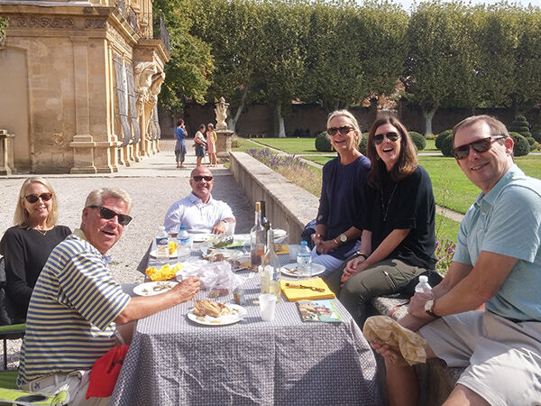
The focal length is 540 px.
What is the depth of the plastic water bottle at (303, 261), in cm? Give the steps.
Edges: (304, 241), (304, 276)
True size ≈ 23.3 cm
Apparent size = 276 - 241 = 35 px
Depth = focal length · true size / apparent size = 540 · 23.3 / 35 = 359.5 cm
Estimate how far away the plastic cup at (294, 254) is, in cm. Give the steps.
Edges: (294, 244), (294, 261)
True size ≈ 13.0 cm
Apparent size = 261 - 244 = 17 px
Depth = focal length · true size / apparent size = 540 · 13.0 / 17 = 412.9 cm
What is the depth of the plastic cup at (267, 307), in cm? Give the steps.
Edges: (268, 293), (268, 321)
True size ≈ 14.0 cm
Apparent size = 321 - 293 = 28 px
Depth = focal length · true size / apparent size = 540 · 14.0 / 28 = 270.0 cm
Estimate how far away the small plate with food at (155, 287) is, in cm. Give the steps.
Edges: (132, 289), (175, 285)
True size ≈ 26.4 cm
Apparent size = √((175 - 132)² + (289 - 285)²) = 43 px
Depth = focal length · true size / apparent size = 540 · 26.4 / 43 = 331.5 cm
